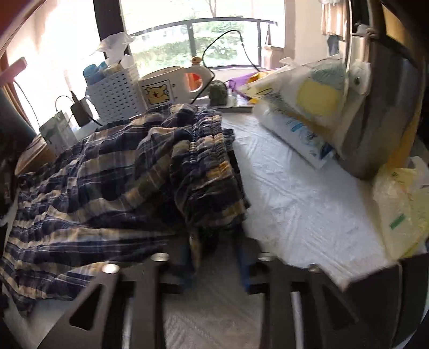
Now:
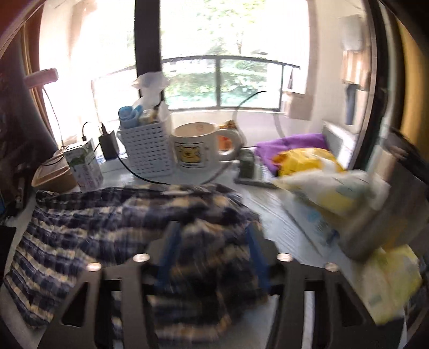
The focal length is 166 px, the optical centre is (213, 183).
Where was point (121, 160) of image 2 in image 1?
[95, 121]
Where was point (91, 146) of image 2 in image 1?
[64, 115]
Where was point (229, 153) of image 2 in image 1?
[199, 89]
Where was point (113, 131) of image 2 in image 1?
[83, 98]
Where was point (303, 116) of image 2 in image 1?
hidden
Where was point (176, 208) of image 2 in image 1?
[130, 127]
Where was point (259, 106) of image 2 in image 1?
[238, 64]
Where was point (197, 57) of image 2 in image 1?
[168, 25]
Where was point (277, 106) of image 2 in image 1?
[257, 63]
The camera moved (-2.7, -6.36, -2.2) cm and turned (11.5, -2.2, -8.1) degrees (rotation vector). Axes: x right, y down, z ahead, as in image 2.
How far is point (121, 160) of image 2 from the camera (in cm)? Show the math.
Same point in image 1: (95, 121)
Lens distortion: too large to triangulate
Depth by eye ≈ 36.2 cm
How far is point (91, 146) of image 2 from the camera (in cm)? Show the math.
Same point in image 1: (64, 115)
Lens distortion: too large to triangulate
Depth by eye ≈ 29.3 cm
